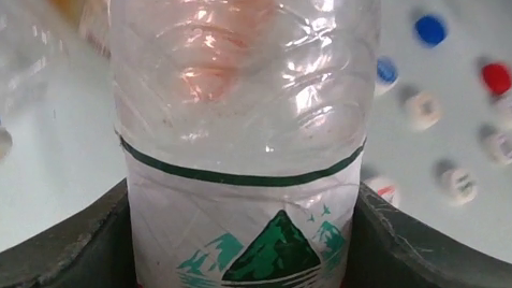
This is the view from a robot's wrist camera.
Q: Would tapping the small round red plastic cap at pixel (497, 72) from the right move it closer to the middle of the image?
Options: no | yes
A: yes
Q: A card covers exactly one half of the image, left or right. Which half must it be if the small round red plastic cap at pixel (497, 72) is hidden?
Options: right | left
A: right
Q: Suppose a depth sensor read the bottle at pixel (247, 15) as exactly as far away as the blue cap at pixel (430, 29), and the reading for the blue cap at pixel (430, 29) was accurate. Was the reading for the bottle at pixel (247, 15) too low or too high?
Options: too high | too low
A: too high
Q: If a fog effect that thickens with distance were added to this image, which of the small round red plastic cap at pixel (497, 72) or the bottle at pixel (247, 15) would stay more clearly visible?
Options: the small round red plastic cap | the bottle
A: the bottle
Q: Which direction should the bottle at pixel (247, 15) be nudged, left or right, to bring it sideways toward the blue cap at pixel (430, 29) in the picture?
Options: left | right
A: right
Q: Relative to the blue cap at pixel (430, 29), is the camera's pointing error a rightward one?
Options: no | yes
A: no
